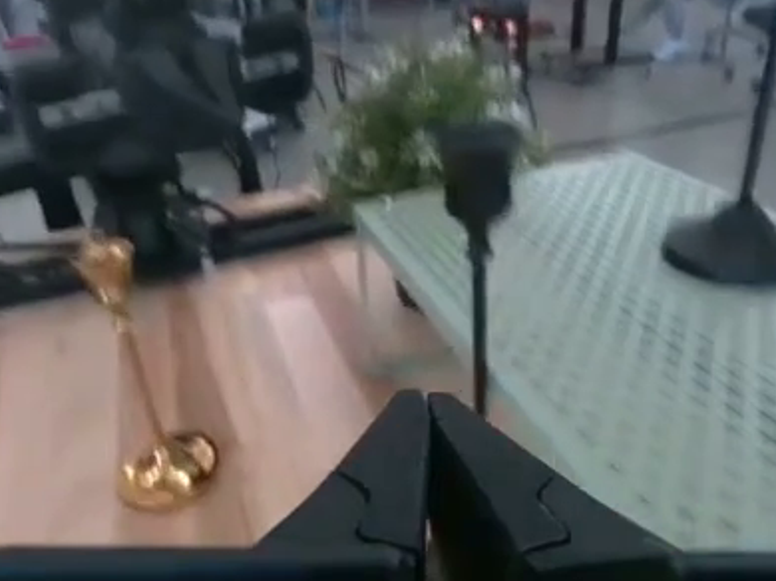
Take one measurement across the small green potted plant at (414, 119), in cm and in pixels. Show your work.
Physical span ≈ 14.2 cm
Edges: (330, 143), (518, 92)
Apparent span = √((518 - 330)² + (143 - 92)²) = 195 px
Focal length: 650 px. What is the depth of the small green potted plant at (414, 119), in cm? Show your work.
Distance from the camera = focal length · physical span / apparent span = 650 · 14.2 / 195 = 47.3 cm
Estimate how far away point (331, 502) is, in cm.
6.7
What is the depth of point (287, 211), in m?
0.740
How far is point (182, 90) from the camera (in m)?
0.367
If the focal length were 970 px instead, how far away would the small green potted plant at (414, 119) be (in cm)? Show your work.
Distance from the camera = focal length · physical span / apparent span = 970 · 14.2 / 195 = 70.6 cm
